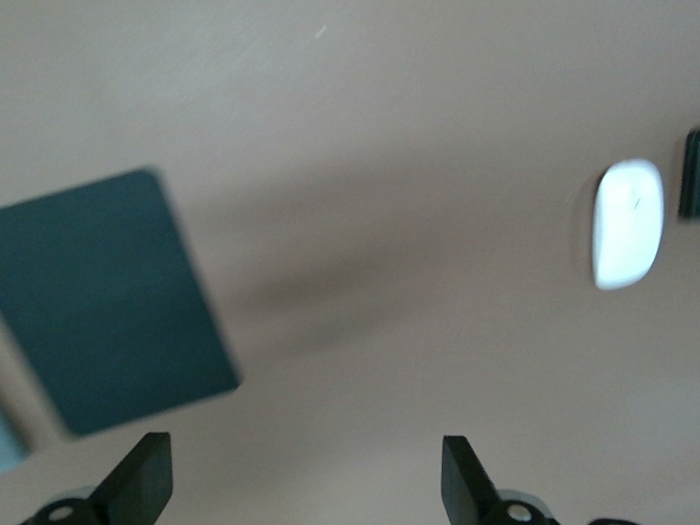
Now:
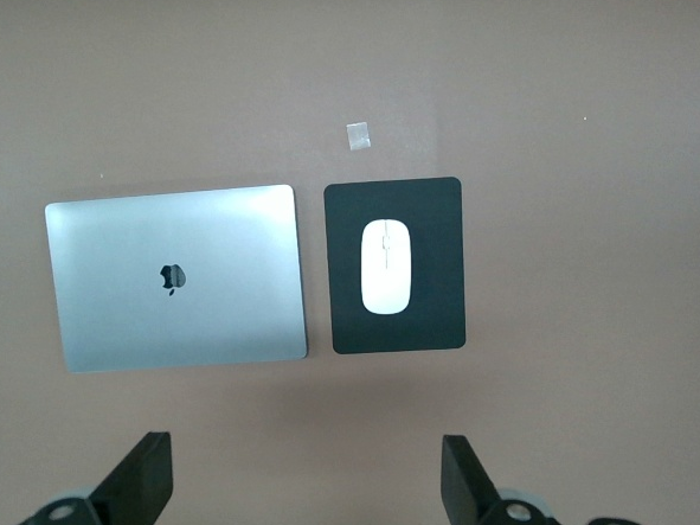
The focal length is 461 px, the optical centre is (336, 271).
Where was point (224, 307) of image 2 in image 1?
out of view
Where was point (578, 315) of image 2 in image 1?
[382, 310]
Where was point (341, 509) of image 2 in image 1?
out of view
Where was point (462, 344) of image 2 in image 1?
[241, 381]
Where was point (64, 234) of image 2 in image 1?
out of view
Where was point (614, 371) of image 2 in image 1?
[441, 362]
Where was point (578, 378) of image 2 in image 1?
[400, 381]
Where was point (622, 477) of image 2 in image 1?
hidden
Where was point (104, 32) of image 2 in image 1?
out of view
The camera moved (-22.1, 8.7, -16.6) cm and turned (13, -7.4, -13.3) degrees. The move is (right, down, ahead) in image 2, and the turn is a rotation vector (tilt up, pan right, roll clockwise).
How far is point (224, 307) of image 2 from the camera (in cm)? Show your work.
Same point in image 1: out of view, so can't triangulate
Depth by eye: about 55.7 cm
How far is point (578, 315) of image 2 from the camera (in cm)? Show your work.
Same point in image 1: (382, 310)
Lens distortion: small
Without the rotation = (382, 310) rotated by (-13, 7.4, 13.3) degrees = (423, 438)
Disparity in x = 423 - 578 = -155 px
Pixels from centre = 423 - 336 = 87 px
Depth = (focal length * move right - pixels from centre * move ahead) / disparity = (461 * (-22.1) - 87 * (-16.6)) / (-155) = (-10188.1 - (-1444.2)) / (-155) = -8743.9 / (-155) = 56.4 cm
